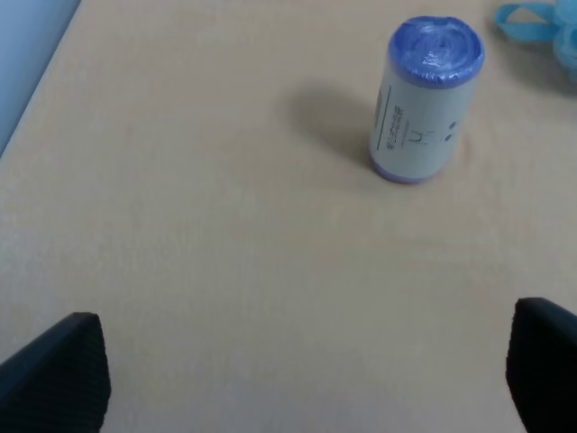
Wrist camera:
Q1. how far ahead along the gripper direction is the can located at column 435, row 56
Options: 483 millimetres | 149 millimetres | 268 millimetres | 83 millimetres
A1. 268 millimetres

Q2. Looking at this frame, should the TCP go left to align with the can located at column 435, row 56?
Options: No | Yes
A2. No

